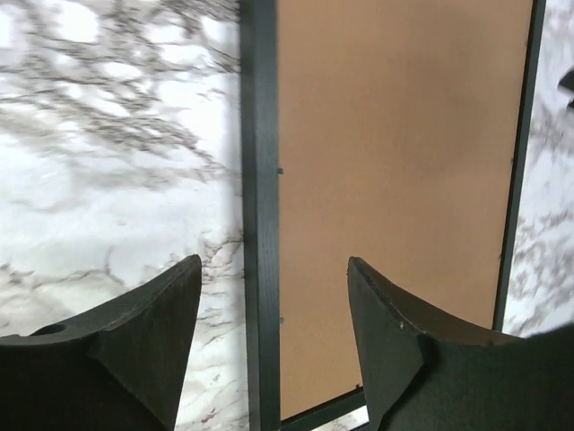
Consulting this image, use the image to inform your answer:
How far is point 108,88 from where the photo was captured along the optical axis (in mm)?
211

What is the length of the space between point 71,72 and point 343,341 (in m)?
0.289

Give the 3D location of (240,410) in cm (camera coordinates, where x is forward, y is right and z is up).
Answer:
(30.0, -4.2, -16.4)

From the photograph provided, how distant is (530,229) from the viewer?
49.3cm

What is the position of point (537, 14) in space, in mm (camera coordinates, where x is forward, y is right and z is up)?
(376, 267, 221)

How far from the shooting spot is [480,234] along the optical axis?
398 millimetres

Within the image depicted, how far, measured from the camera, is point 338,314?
312 millimetres

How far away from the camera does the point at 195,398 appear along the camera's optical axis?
0.905ft

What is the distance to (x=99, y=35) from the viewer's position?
0.668ft

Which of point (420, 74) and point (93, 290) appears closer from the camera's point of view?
point (93, 290)

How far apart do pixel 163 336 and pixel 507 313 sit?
540 millimetres

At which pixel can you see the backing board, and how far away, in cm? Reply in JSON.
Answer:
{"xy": [395, 162], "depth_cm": 31.4}

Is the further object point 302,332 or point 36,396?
point 302,332

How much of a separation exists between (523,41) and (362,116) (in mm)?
240

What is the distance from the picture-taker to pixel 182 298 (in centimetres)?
12.1

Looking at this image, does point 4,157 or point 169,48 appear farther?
point 169,48

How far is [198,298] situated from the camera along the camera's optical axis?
0.143m

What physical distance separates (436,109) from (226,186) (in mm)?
213
